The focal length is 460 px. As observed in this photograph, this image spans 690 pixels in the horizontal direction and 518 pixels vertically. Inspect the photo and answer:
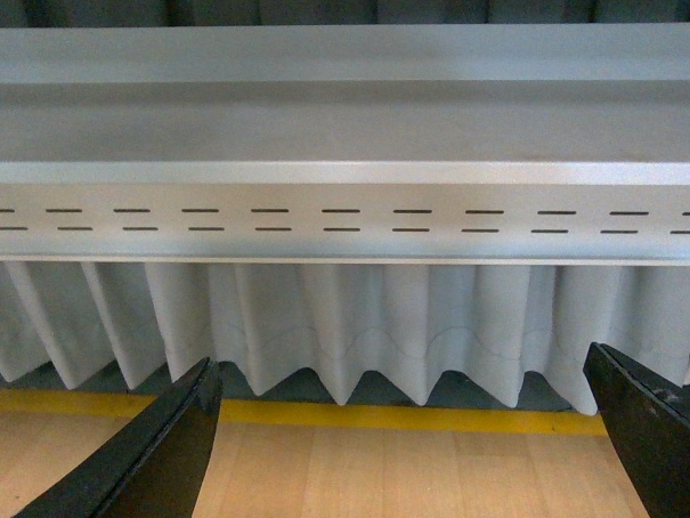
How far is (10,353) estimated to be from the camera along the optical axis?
817 mm

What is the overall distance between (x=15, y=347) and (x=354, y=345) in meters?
0.623

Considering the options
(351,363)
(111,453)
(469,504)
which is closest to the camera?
(111,453)

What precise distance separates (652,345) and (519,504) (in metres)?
0.329

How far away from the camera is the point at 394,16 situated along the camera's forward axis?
0.552m

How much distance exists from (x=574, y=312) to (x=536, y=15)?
43.7 centimetres

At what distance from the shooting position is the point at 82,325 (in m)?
0.848

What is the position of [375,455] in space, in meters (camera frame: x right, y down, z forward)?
(0.050, 0.319, 0.733)

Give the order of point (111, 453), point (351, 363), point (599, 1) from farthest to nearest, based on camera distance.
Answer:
point (351, 363) > point (599, 1) > point (111, 453)

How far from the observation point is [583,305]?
27.72 inches

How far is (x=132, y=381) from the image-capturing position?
0.767 metres

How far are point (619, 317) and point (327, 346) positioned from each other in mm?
494

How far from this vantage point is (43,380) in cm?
84.3

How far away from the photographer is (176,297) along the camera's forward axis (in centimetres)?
72.9

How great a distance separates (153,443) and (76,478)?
0.036ft

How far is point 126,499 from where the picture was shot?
0.066 m

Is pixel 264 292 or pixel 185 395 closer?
pixel 185 395

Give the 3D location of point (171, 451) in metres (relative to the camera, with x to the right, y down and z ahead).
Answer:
(-0.030, 0.033, 0.077)

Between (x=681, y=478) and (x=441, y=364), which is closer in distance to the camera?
(x=681, y=478)

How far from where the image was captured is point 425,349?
0.762 metres

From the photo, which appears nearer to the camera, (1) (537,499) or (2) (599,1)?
(2) (599,1)

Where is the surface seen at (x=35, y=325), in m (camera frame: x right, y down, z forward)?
(-0.551, 0.119, 0.805)

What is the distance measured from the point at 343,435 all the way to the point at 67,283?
555 millimetres
